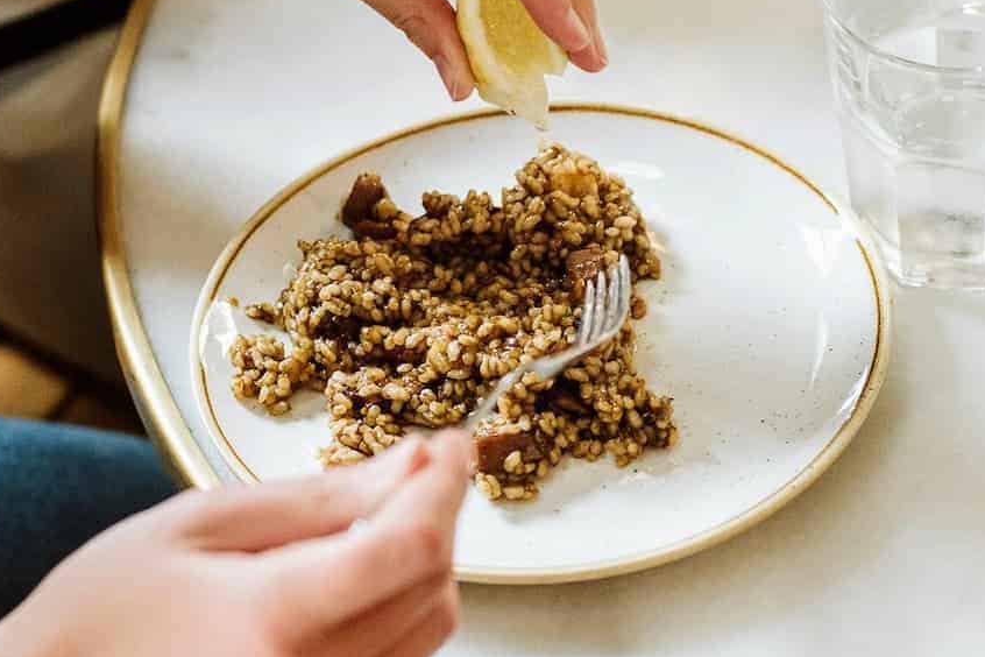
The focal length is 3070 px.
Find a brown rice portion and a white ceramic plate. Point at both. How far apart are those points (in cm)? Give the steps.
Brown rice portion: pixel (467, 325), depth ≈ 108.0 cm
White ceramic plate: pixel (704, 338), depth ≈ 109.8 cm
Difference across the image ≈ 8.4 cm
Depth difference = 109.8 − 108.0 = 1.8 cm
Distance = √(difference across the image² + depth difference²) = √(8.4² + 1.8²) = 8.6 cm
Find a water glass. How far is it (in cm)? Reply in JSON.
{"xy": [962, 82], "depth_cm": 111.2}
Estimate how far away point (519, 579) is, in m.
1.009
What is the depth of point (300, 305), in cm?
109.2
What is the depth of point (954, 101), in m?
1.115
